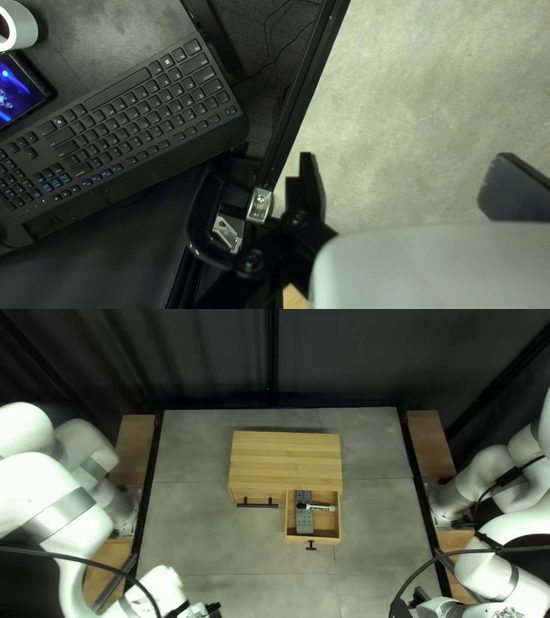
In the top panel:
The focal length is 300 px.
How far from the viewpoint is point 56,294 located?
606 millimetres

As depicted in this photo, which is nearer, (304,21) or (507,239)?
(507,239)

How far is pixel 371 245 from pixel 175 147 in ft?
1.442

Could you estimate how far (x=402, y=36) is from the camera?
0.843ft

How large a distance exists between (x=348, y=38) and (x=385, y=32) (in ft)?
0.102

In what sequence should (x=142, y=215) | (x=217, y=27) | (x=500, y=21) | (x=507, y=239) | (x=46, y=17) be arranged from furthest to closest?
(x=217, y=27) → (x=142, y=215) → (x=46, y=17) → (x=500, y=21) → (x=507, y=239)

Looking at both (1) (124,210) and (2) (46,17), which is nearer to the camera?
(2) (46,17)

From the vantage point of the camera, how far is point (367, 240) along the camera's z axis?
0.078 metres

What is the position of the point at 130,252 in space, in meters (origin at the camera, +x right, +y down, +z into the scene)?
(-0.342, 0.228, 0.725)

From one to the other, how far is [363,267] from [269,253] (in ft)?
0.120

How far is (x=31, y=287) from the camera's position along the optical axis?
608mm

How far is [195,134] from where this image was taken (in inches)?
18.11

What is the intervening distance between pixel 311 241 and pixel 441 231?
37 millimetres

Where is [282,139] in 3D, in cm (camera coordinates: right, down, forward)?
(0.8, -1.6, 29.6)

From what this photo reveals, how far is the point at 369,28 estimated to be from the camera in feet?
0.832

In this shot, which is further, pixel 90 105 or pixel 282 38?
pixel 282 38

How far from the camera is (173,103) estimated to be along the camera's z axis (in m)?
0.441

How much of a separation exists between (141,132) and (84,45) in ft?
0.452

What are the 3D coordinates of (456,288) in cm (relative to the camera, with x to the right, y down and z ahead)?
(3.8, 2.8, 6.5)

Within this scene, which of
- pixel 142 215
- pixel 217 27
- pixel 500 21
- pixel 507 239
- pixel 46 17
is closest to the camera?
pixel 507 239

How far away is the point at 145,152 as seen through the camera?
471mm

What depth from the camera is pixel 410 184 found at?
1.050 ft

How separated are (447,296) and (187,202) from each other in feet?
3.024
